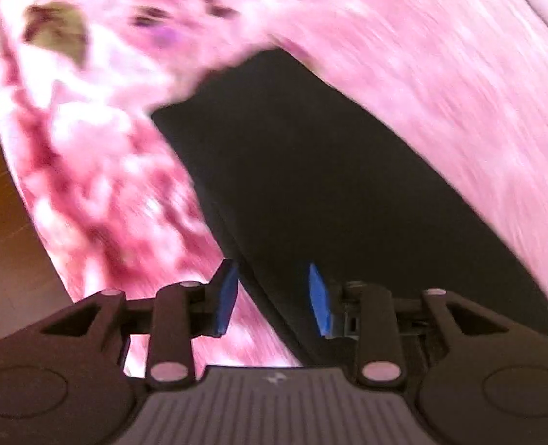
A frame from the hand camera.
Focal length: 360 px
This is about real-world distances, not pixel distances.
Please determine how far apart the spot at pixel 146,278 and the spot at pixel 534,42 are.
0.593m
how far between the spot at pixel 63,133 and the spot at pixel 546,255
0.387m
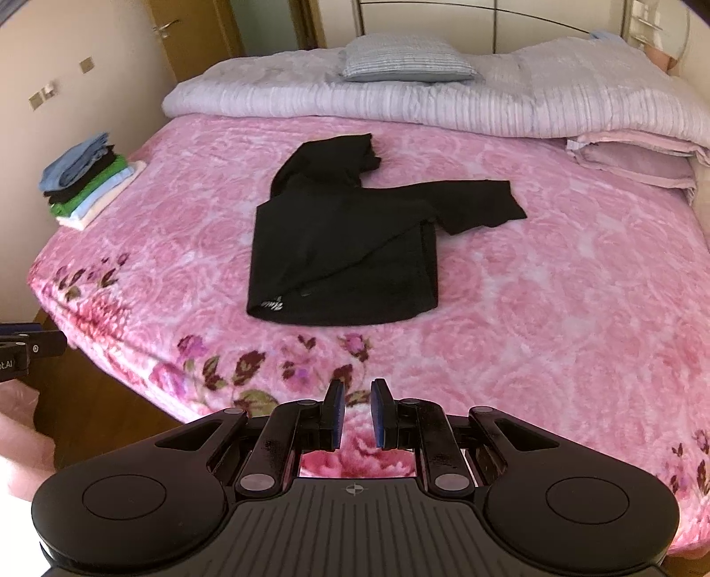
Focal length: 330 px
Please determine how far apart the spot at pixel 547,69 and the spot at pixel 151,391 are.
1.349m
how far between the spot at pixel 223,123 and the spot at pixel 492,76
0.945m
